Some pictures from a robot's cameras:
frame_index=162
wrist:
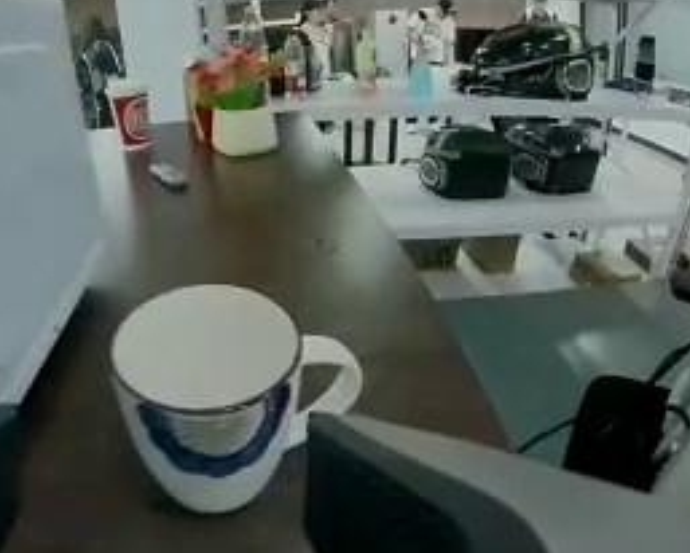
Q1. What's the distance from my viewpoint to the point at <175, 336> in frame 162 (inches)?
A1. About 5.6 inches.

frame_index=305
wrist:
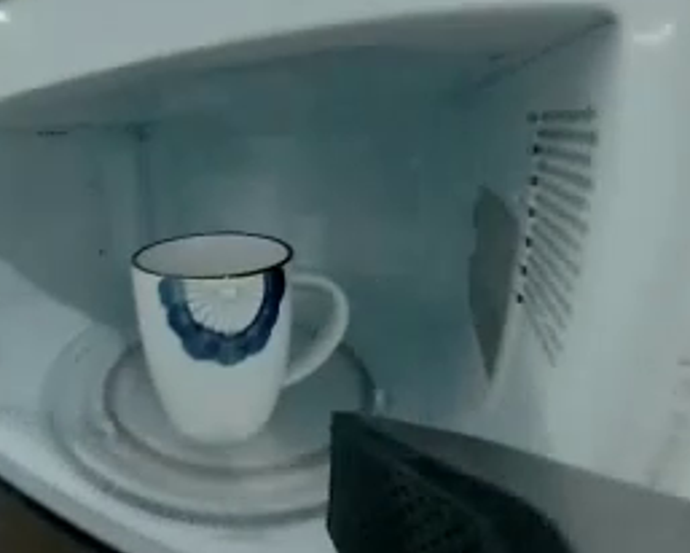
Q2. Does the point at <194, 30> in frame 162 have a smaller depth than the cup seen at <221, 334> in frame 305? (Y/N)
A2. N.

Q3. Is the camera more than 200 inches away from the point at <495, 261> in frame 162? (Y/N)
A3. N.

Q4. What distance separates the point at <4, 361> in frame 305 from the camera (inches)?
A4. About 7.7 inches.

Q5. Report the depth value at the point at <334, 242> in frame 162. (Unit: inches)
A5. About 15.9 inches.

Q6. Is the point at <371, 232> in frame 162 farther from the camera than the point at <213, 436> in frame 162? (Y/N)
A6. Y.

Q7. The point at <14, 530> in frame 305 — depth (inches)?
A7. About 5.8 inches.

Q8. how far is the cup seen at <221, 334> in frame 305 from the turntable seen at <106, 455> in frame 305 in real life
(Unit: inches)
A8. About 3.7 inches.

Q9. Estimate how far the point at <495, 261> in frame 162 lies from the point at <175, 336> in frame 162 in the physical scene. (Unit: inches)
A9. About 77.0 inches.

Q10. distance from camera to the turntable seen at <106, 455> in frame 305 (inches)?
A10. About 6.6 inches.

